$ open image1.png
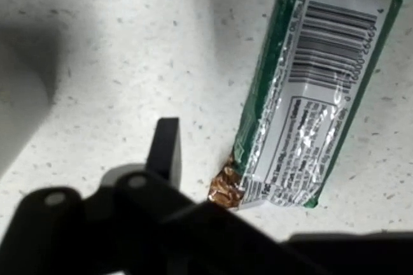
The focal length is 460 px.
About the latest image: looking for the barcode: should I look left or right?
right
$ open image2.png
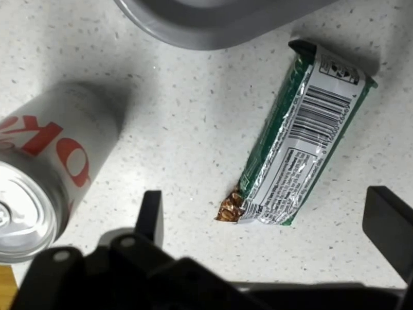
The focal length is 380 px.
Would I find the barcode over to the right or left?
right
